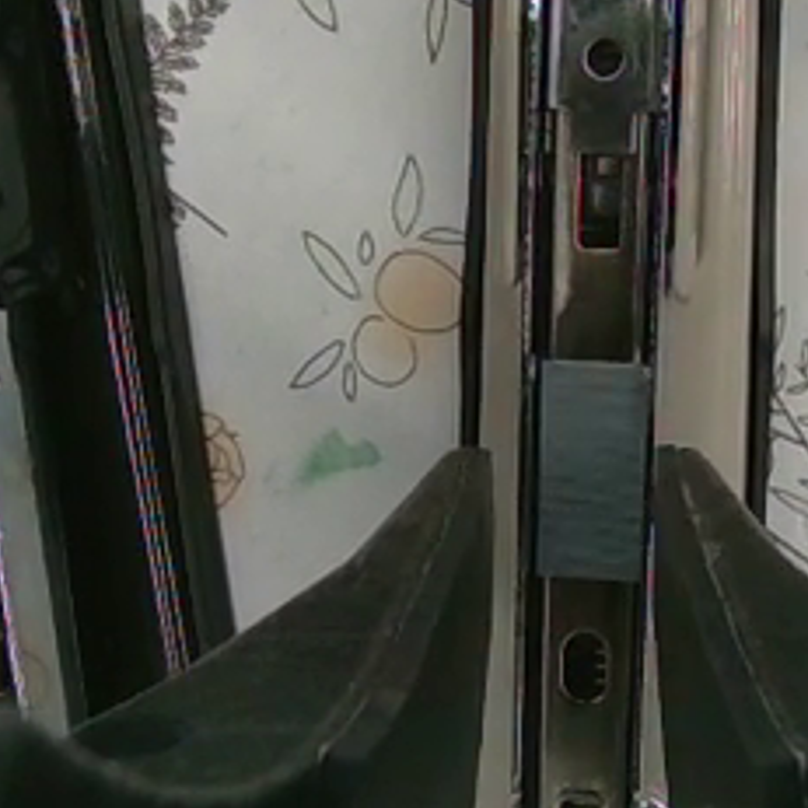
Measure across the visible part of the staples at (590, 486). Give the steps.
Actual size ≈ 2.5 cm
Edge pixels: (587, 577), (595, 361)
Size in the image = √((595 − 587)² + (577 − 361)²) = 216 px
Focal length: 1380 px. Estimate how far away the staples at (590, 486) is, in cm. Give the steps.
Distance from the camera = focal length × actual size ÷ size in the image = 1380 × 2.5 ÷ 216 = 16.0 cm
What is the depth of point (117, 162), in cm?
17.6
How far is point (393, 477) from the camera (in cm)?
19.1
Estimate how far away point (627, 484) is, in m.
0.15
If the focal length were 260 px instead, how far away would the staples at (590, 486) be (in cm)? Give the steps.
Distance from the camera = focal length × actual size ÷ size in the image = 260 × 2.5 ÷ 216 = 3.0 cm
